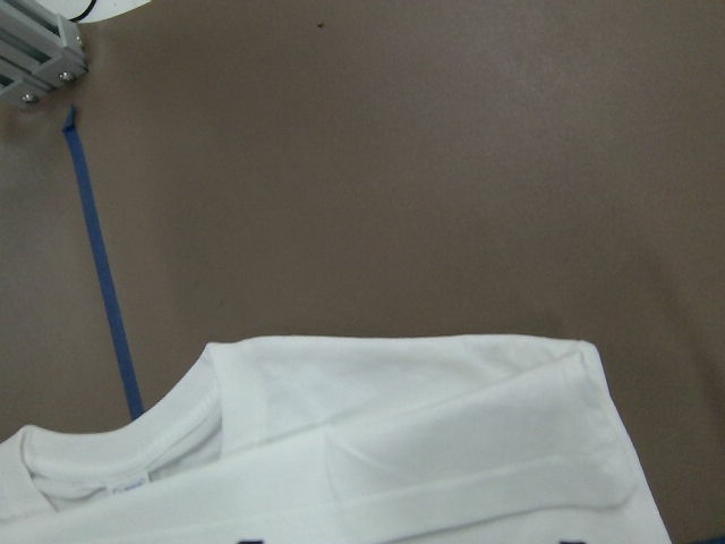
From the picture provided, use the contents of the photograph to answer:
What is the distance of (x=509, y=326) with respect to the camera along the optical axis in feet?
0.834

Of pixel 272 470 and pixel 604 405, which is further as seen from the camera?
pixel 272 470

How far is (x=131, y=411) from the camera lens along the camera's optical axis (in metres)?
0.308

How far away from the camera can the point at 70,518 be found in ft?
1.004

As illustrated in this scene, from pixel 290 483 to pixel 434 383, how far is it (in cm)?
9.2

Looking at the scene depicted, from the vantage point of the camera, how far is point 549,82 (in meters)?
0.265

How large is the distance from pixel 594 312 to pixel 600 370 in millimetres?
27

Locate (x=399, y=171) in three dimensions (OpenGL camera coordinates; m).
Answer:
(0.019, 0.053, -0.281)

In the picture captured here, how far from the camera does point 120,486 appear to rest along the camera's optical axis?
30.0 cm

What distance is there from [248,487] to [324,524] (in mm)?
45

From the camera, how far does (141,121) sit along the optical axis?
33.5cm

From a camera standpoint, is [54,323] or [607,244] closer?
[607,244]

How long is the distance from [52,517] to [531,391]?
0.286 meters

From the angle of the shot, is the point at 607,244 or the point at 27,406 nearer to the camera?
the point at 607,244

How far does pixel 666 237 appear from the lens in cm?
24.0

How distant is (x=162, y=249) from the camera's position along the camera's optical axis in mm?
317

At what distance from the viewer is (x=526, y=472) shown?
0.796 ft

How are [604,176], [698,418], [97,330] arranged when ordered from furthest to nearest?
[97,330], [604,176], [698,418]

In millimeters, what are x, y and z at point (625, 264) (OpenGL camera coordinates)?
(122, 3, -243)

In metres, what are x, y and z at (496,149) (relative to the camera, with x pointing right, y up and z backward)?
(0.068, 0.062, -0.268)

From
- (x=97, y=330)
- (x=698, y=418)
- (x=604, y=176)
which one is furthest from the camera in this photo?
(x=97, y=330)

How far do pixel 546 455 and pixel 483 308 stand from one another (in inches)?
2.87

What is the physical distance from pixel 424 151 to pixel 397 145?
0.016m
